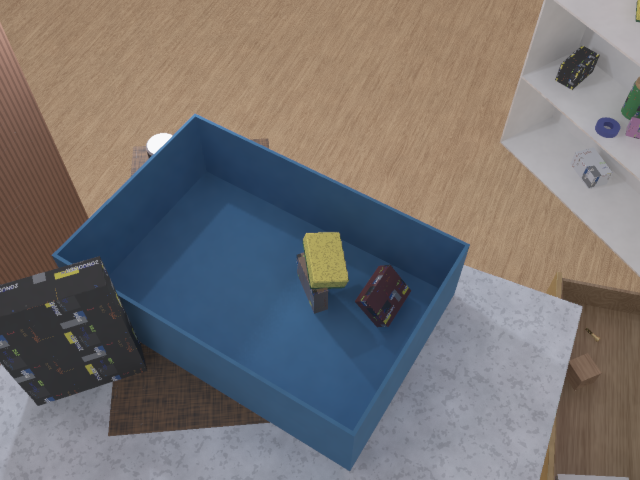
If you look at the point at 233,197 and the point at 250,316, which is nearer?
the point at 250,316

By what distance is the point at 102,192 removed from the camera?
2.429 meters

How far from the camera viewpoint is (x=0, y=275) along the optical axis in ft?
5.535

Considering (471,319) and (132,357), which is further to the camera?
(471,319)

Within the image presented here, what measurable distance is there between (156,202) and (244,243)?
194 millimetres

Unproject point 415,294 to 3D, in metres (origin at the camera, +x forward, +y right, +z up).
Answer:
(1.344, 0.184, -0.105)

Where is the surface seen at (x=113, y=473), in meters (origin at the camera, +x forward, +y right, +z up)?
(1.153, -0.342, -0.387)

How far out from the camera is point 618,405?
5.236 ft

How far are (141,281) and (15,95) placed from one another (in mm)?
539

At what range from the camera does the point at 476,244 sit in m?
2.307

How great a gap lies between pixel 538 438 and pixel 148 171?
0.853m

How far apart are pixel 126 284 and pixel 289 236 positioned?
1.098 feet

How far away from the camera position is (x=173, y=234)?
1423 millimetres

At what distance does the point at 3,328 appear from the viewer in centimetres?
100.4

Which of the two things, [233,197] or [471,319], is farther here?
[233,197]

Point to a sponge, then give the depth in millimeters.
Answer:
(325, 260), 1267 millimeters

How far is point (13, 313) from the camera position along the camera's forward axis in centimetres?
98.5

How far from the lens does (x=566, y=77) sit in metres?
2.248
